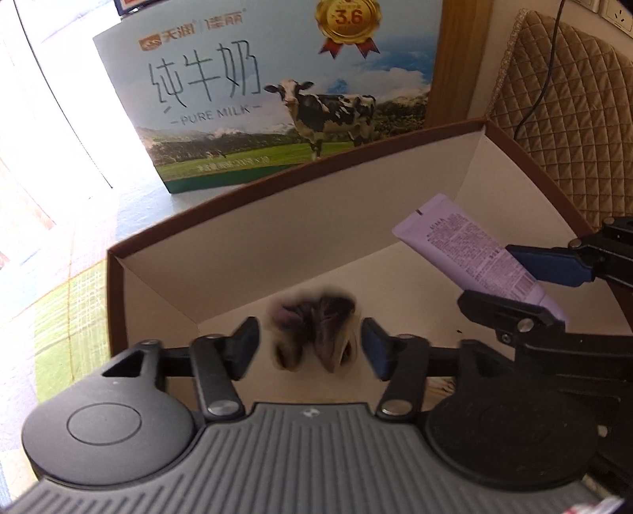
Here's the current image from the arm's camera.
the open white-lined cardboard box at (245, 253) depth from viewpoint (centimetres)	17.5
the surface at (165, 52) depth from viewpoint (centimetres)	16.8
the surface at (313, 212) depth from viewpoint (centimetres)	17.0
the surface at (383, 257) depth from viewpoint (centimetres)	24.4
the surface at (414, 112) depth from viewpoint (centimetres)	23.2
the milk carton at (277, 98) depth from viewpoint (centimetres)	21.9
